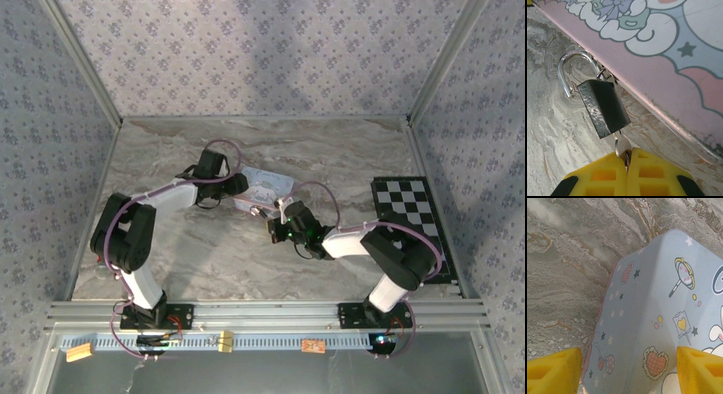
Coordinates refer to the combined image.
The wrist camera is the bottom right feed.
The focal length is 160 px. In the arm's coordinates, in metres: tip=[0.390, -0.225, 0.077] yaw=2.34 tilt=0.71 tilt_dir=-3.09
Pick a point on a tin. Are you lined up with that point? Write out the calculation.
Tin: at (663, 304)
Going straight down, the gripper lands at: (627, 356)
Error right in the picture ≈ 0.013 m
Error up in the picture ≈ 0.031 m
Picture right, in the arm's axes = (cos(yaw), sin(yaw)) = (cos(2.34), sin(2.34)) = (-0.696, 0.718)
Picture up, in the arm's axes = (-sin(yaw), cos(yaw)) = (-0.718, -0.696)
Move = error right · picture right + error up · picture up = 0.013 · (-0.696, 0.718) + 0.031 · (-0.718, -0.696) = (-0.031, -0.012) m
Goal = tip + move = (0.390, -0.225) + (-0.031, -0.012) = (0.359, -0.237) m
Distance to move = √((-0.031)² + (-0.012)²) = 0.033 m
Lined up (within 0.02 m)? 0.033 ≥ 0.02, so no
